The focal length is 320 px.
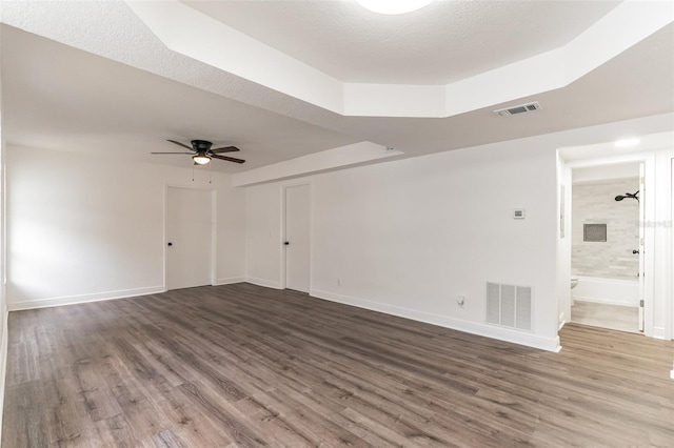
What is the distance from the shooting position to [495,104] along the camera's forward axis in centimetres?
260

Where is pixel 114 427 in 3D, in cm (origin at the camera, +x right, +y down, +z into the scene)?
(-143, 131, 203)

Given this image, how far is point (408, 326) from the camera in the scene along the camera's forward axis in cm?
413

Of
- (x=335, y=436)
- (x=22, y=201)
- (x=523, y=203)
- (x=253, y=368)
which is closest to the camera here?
(x=335, y=436)

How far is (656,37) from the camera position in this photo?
167 cm

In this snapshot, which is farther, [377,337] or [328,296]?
[328,296]

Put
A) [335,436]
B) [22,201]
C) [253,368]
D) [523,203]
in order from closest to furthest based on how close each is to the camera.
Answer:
[335,436] → [253,368] → [523,203] → [22,201]

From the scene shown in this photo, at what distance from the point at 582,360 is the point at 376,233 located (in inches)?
112

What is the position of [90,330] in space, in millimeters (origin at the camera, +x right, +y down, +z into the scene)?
(-3064, 1326, 3920)

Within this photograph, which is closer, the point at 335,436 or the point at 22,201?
the point at 335,436

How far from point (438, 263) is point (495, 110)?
84.5 inches

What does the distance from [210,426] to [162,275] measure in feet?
16.3

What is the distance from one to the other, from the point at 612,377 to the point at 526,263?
4.03 feet

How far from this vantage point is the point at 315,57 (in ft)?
7.80

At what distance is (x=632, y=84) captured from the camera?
2.22 meters

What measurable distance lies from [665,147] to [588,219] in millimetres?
2893

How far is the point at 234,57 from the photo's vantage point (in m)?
2.06

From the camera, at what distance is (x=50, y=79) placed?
2615 millimetres

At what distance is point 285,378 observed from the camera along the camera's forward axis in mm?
2705

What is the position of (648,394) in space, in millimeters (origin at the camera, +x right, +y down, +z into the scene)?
(2401, 1320, 2438)

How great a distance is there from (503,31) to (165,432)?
333cm

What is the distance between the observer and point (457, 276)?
4.08m

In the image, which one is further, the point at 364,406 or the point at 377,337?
the point at 377,337
